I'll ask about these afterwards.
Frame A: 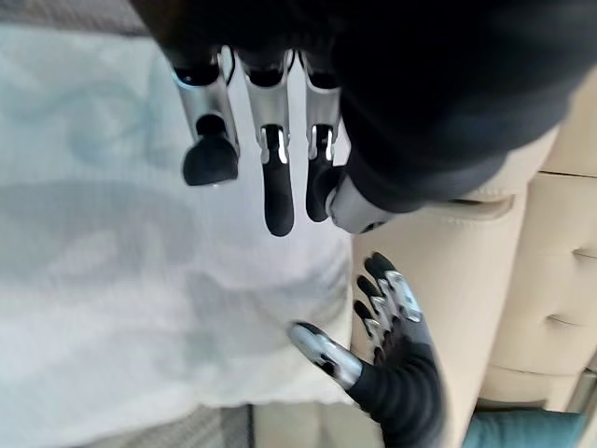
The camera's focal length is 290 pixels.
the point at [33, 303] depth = 181 millimeters
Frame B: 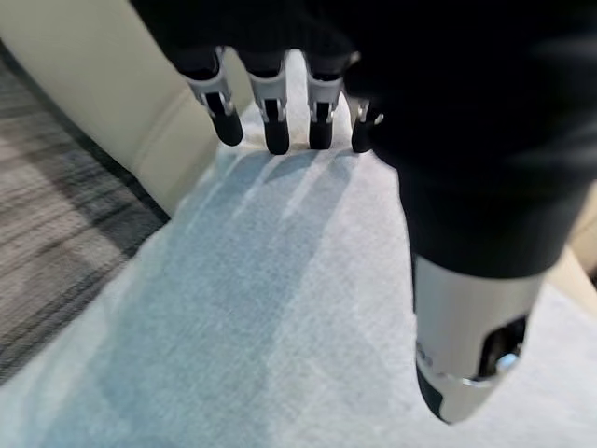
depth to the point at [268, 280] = 155 millimeters
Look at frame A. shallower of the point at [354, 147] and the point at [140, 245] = the point at [354, 147]
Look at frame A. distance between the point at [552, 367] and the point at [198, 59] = 1187 millimeters
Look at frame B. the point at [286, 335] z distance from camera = 147 millimeters
